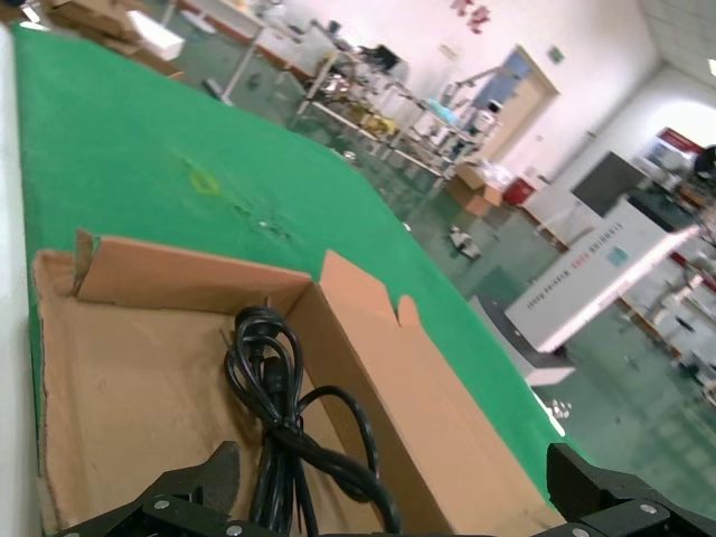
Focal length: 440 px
Question: Is the point at x=574, y=255 more in the foreground than the point at x=582, y=121?
Answer: Yep

Question: Judging by depth only, is the point at x=263, y=453 nearer to the viewer than the point at x=364, y=124?
Answer: Yep

Question: How far are the point at x=574, y=255 and the point at x=364, y=124 from each other in m?
Answer: It's about 3.02 m.

Question: Which one is more distant from the lens: the point at x=412, y=188 or the point at x=260, y=157?
Answer: I think the point at x=412, y=188.

Question: Let me check the distance from the point at x=451, y=497 to the point at x=412, y=188. I need it in m.
Answer: Straight line: 4.43 m.

